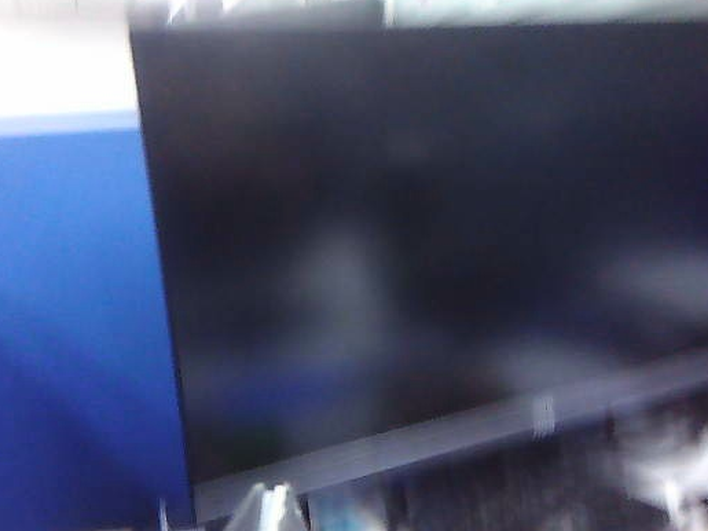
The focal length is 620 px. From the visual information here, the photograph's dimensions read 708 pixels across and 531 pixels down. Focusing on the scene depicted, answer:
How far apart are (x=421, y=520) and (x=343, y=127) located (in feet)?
1.175

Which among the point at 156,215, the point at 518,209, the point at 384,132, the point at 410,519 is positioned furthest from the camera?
the point at 410,519

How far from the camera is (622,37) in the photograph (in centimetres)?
50.9

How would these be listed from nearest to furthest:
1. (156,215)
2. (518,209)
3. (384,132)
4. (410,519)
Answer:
1. (156,215)
2. (384,132)
3. (518,209)
4. (410,519)

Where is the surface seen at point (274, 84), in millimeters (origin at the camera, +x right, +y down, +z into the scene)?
(-53, -121, 412)

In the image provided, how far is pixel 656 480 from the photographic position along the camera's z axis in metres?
0.683

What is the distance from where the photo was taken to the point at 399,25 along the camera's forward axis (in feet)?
1.422

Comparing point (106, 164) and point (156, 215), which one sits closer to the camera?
point (156, 215)

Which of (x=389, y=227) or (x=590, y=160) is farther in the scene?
(x=590, y=160)

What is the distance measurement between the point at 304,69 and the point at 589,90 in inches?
9.52

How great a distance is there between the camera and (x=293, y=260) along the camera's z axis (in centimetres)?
44.8

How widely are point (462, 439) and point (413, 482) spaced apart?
114 mm

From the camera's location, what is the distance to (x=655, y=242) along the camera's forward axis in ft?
1.898

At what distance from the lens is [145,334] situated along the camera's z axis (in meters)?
0.563

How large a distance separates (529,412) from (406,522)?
14.9cm

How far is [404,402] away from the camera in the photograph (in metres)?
0.514

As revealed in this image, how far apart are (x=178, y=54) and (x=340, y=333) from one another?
0.229 metres

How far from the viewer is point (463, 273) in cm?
50.6

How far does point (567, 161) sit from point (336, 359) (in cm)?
24.9

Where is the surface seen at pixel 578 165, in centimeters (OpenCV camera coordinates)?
(18.6, -8.3, 52.3)

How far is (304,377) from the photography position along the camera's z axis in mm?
473

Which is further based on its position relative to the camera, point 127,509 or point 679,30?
point 127,509

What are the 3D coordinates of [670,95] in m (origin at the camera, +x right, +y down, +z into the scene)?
(0.271, -0.146, 0.543)
